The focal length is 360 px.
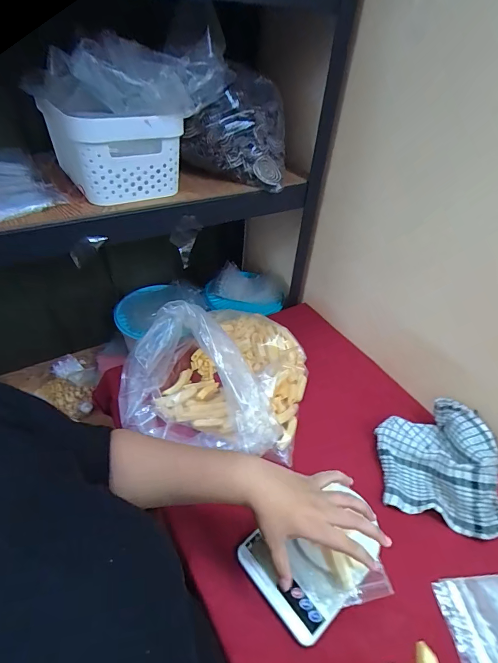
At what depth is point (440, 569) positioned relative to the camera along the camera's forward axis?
1.588ft

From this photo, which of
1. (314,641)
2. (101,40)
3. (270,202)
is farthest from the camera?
(270,202)

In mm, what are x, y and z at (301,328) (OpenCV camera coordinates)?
(119, -6, 823)

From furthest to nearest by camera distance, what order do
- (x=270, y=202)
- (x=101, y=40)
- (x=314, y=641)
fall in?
(x=270, y=202) → (x=101, y=40) → (x=314, y=641)

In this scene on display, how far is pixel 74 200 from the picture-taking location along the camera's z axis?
56.4cm

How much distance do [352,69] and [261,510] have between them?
2.265 feet

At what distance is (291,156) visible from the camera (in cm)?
97.1

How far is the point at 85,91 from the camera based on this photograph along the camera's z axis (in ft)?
1.681

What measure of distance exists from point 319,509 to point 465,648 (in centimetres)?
24.8

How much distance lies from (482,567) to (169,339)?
0.556 meters

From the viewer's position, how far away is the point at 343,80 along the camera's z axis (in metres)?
0.629

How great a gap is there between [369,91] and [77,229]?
55.4 centimetres

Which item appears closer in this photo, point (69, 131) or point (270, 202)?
point (69, 131)

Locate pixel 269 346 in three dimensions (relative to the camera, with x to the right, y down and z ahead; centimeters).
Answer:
(4.0, 2.9, 70.3)

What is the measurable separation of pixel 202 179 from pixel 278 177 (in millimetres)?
143

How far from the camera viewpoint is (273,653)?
0.411 meters

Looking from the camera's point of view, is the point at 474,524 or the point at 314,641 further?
the point at 474,524

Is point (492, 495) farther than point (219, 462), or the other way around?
point (492, 495)

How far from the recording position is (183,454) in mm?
424

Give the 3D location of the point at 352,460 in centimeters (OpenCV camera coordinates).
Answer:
(19.9, 24.9, 69.5)

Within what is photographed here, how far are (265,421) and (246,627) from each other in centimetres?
25.4

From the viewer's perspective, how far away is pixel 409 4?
0.524 m

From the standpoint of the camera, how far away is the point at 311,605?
431 mm
